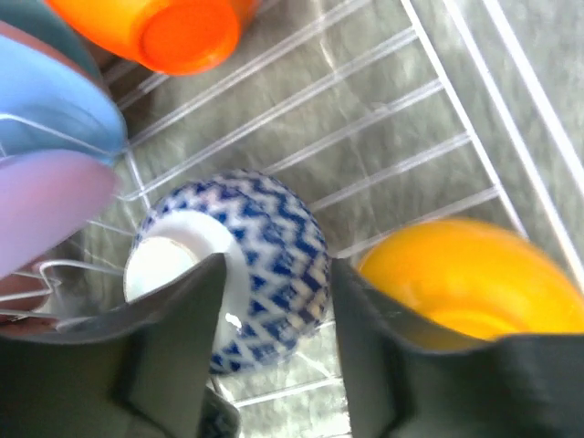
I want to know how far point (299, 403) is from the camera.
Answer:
231 millimetres
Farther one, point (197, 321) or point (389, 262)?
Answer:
Point (389, 262)
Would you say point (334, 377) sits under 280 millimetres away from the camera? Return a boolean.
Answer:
True
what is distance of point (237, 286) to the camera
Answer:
152 millimetres
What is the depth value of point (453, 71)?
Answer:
187 millimetres
